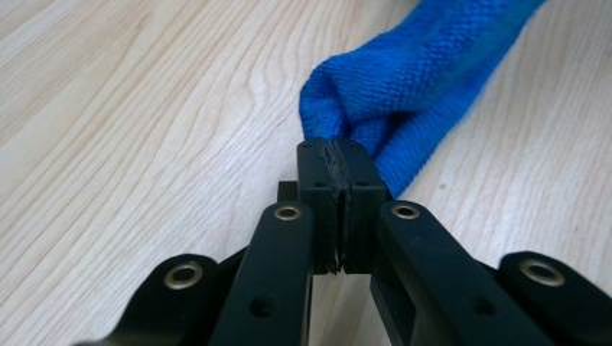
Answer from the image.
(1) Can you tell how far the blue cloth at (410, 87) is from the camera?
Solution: 10.6 centimeters
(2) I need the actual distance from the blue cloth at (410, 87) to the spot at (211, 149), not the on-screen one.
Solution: 7.6 centimeters
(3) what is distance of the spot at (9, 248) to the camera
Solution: 11.0 centimeters
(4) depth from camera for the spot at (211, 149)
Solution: 12.1 centimeters
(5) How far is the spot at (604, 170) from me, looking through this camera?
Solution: 10.9 centimeters
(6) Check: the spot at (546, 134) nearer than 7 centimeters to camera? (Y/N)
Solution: N
